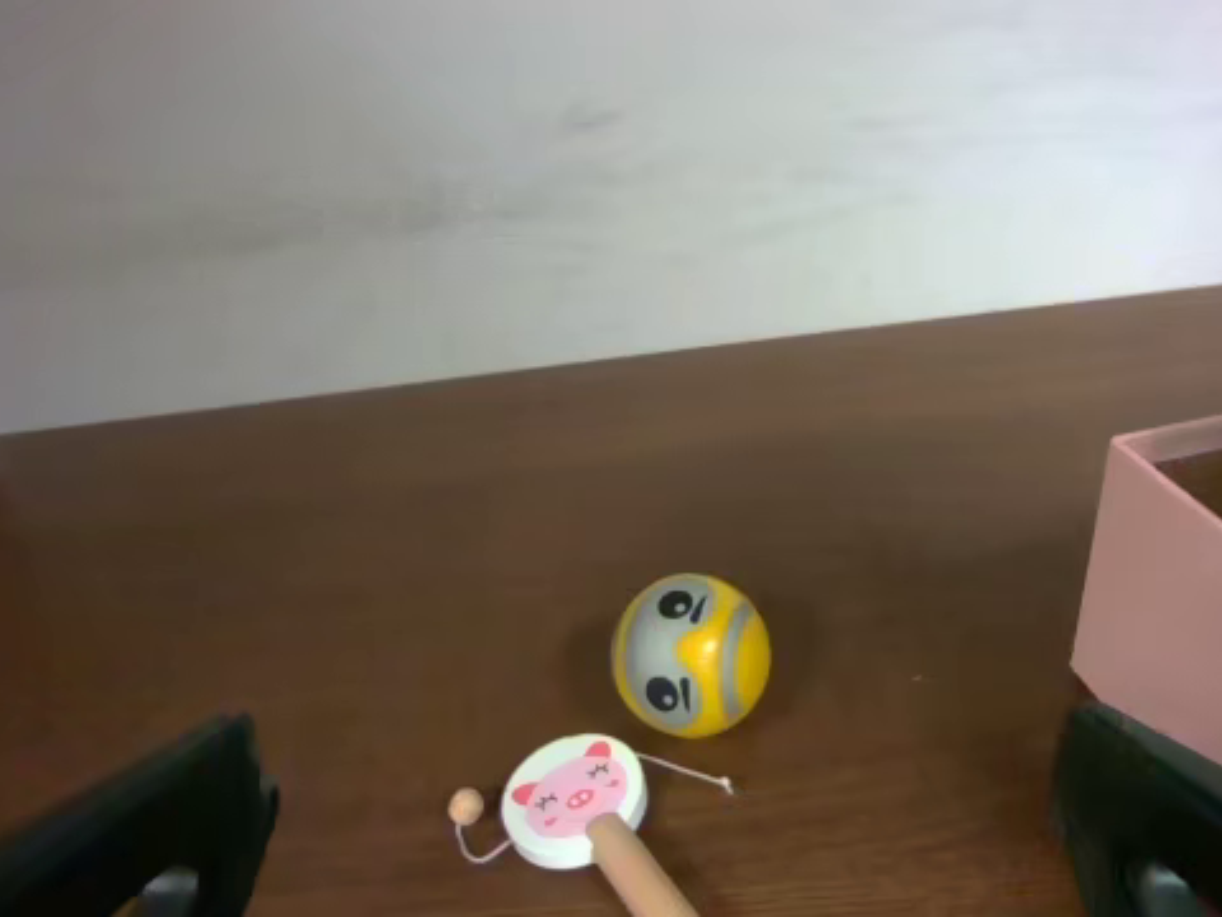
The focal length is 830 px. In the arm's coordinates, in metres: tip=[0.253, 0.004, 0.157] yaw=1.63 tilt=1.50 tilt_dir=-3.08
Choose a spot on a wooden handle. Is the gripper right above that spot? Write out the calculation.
Wooden handle: pixel (625, 869)
Where the gripper would land: below the image
Error right in the image ≈ -0.033 m
Error up in the image ≈ 0.092 m
Image right, in the arm's axes = (cos(yaw), sin(yaw)) = (cos(1.63), sin(1.63)) = (-0.059, 0.998)
Image up, in the arm's axes = (-sin(yaw), cos(yaw)) = (-0.998, -0.059)
Move = error right × image right + error up × image up = -0.033 × (-0.059, 0.998) + 0.092 × (-0.998, -0.059) = (-0.090, -0.038) m
Target = tip + move = (0.253, 0.004) + (-0.090, -0.038) = (0.163, -0.034) m
Length of the move = √((-0.090)² + (-0.038)²) = 0.098 m
Lined up (within 0.02 m)? 0.098 ≥ 0.02, so no
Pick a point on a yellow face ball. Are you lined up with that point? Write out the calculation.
Yellow face ball: pixel (693, 635)
Where the gripper would land: below the image
Error right in the image ≈ -0.005 m
Error up in the image ≈ 0.149 m
Image right, in the arm's axes = (cos(yaw), sin(yaw)) = (cos(1.63), sin(1.63)) = (-0.059, 0.998)
Image up, in the arm's axes = (-sin(yaw), cos(yaw)) = (-0.998, -0.059)
Move = error right × image right + error up × image up = -0.005 × (-0.059, 0.998) + 0.149 × (-0.998, -0.059) = (-0.148, -0.014) m
Target = tip + move = (0.253, 0.004) + (-0.148, -0.014) = (0.105, -0.010) m
Length of the move = √((-0.148)² + (-0.014)²) = 0.149 m
Lined up (within 0.02 m)? 0.149 ≥ 0.02, so no
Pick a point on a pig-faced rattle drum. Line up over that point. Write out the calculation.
Pig-faced rattle drum: pixel (574, 798)
Where the gripper would land: below the image
Error right in the image ≈ -0.052 m
Error up in the image ≈ 0.120 m
Image right, in the arm's axes = (cos(yaw), sin(yaw)) = (cos(1.63), sin(1.63)) = (-0.059, 0.998)
Image up, in the arm's axes = (-sin(yaw), cos(yaw)) = (-0.998, -0.059)
Move = error right × image right + error up × image up = -0.052 × (-0.059, 0.998) + 0.120 × (-0.998, -0.059) = (-0.117, -0.059) m
Target = tip + move = (0.253, 0.004) + (-0.117, -0.059) = (0.136, -0.055) m
Length of the move = √((-0.117)² + (-0.059)²) = 0.131 m
Lined up before the move (within 0.02 m)? 0.131 ≥ 0.02, so no
